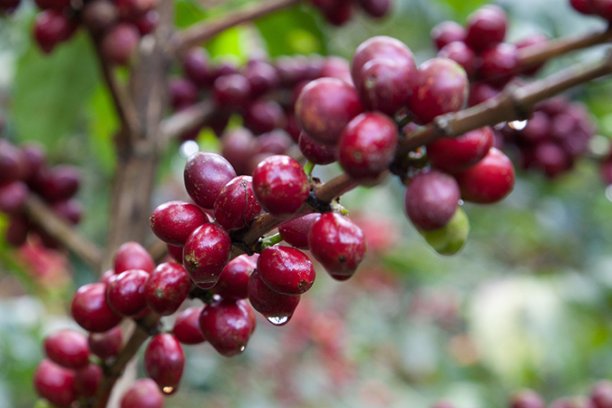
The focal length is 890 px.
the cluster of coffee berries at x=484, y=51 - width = 3.4 cm
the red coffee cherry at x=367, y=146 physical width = 1.2 cm
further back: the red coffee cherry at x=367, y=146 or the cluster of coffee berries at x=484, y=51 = The cluster of coffee berries
